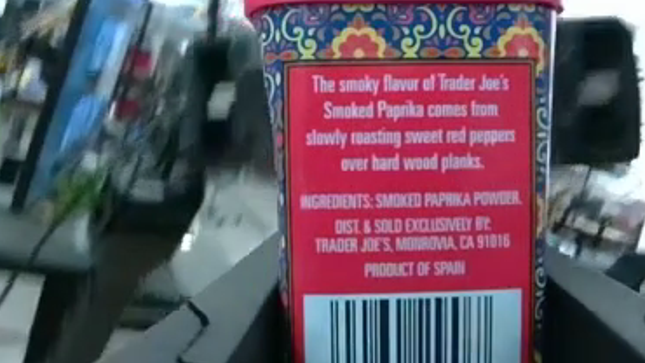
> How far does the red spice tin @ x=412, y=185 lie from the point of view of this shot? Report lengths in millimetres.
74 millimetres
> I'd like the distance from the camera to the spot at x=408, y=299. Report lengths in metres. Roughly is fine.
0.08 metres
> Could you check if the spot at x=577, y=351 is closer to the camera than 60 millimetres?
no
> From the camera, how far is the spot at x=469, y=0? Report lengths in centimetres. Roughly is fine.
7 centimetres
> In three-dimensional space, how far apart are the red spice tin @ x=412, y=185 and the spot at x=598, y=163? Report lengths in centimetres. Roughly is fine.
18 centimetres
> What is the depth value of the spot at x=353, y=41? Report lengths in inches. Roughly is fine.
3 inches
